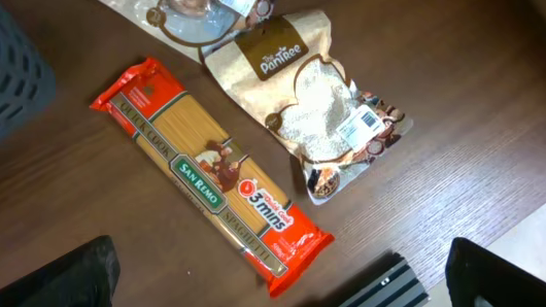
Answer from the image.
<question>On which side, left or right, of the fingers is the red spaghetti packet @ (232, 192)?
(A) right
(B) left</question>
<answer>(B) left</answer>
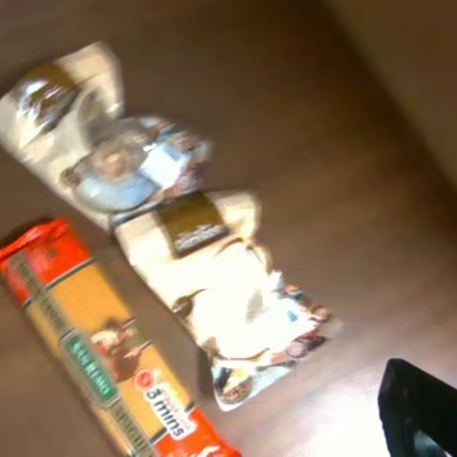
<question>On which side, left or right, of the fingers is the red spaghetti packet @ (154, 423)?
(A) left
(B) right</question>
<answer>(A) left</answer>
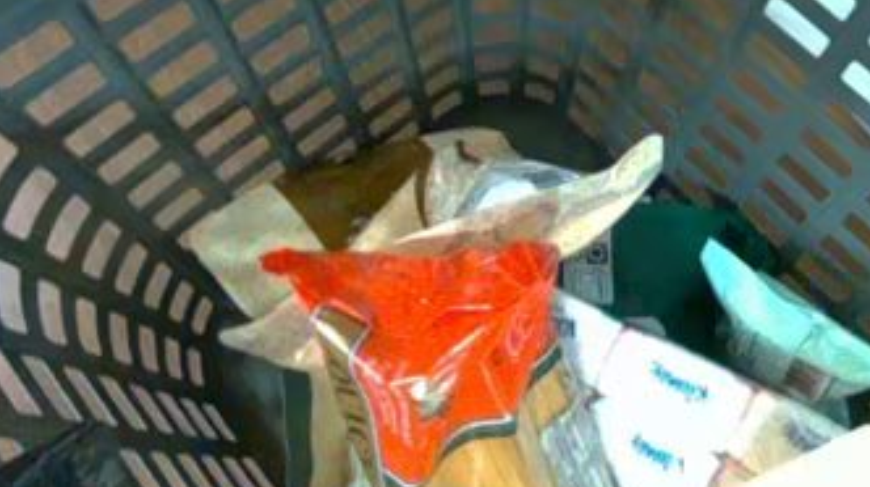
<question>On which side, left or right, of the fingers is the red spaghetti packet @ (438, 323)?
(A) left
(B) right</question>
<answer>(A) left</answer>
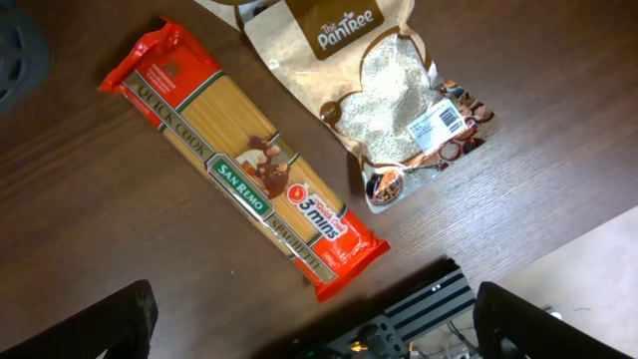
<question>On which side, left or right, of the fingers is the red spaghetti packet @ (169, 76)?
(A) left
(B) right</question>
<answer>(A) left</answer>
